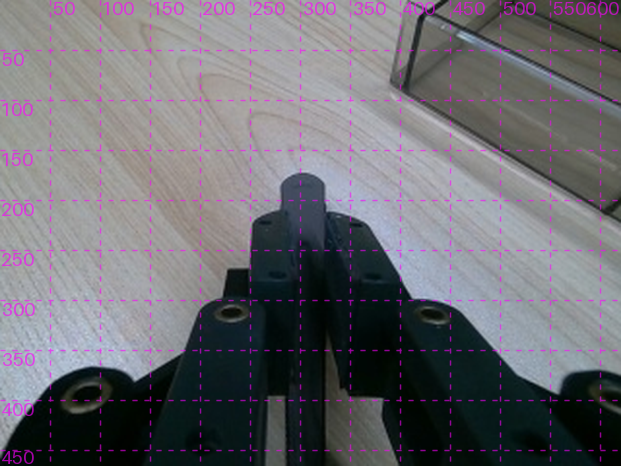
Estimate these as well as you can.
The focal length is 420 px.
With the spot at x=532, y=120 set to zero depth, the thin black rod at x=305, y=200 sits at -2.3 centimetres.
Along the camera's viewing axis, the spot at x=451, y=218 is 12.6 centimetres out.
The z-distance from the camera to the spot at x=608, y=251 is 12.1 centimetres.
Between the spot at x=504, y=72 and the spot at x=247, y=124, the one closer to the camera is the spot at x=504, y=72.
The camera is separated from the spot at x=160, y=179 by 13.2 centimetres.
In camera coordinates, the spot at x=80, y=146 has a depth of 13.9 centimetres.
